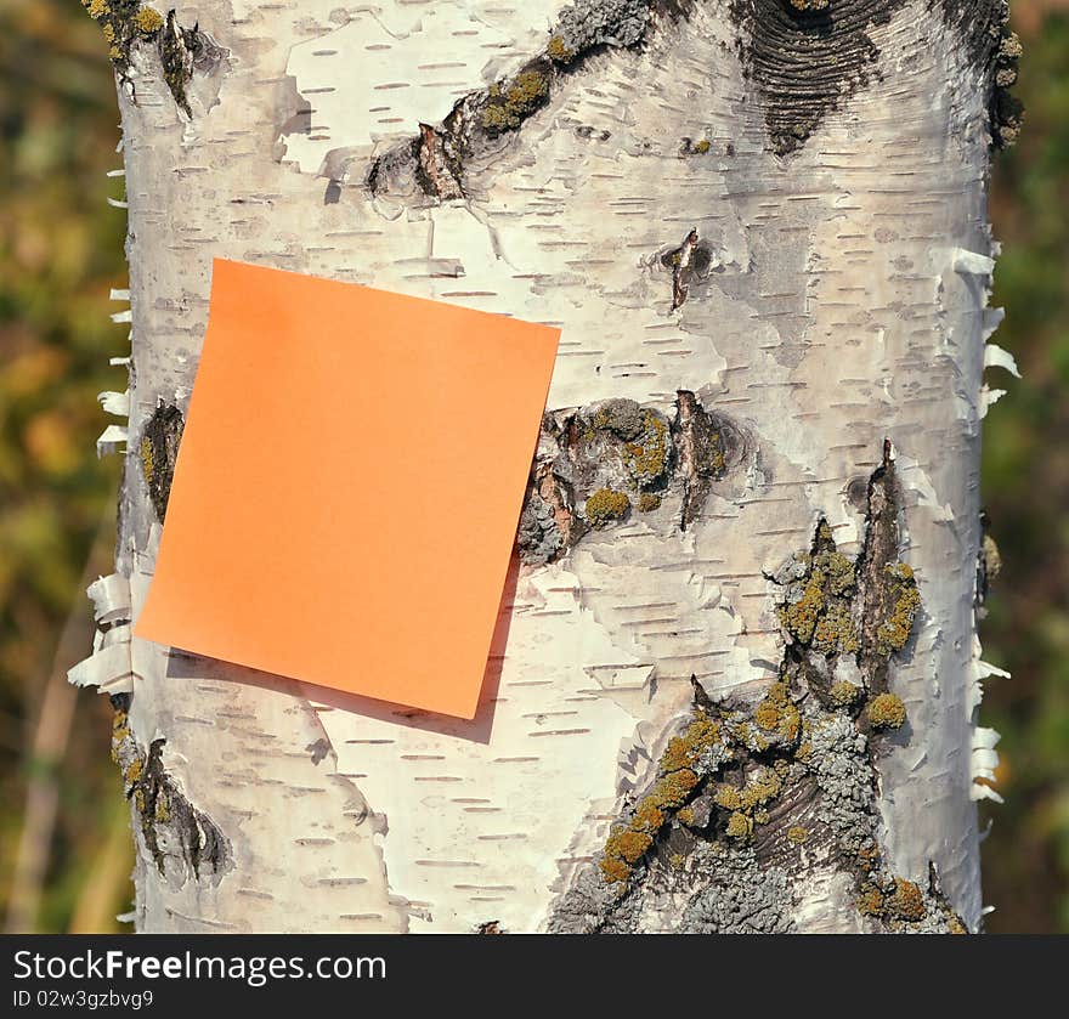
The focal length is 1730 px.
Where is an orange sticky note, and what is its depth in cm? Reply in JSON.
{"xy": [350, 485], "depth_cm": 33.1}
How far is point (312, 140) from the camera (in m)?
0.33
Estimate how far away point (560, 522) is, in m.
0.33
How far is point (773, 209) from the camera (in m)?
0.33
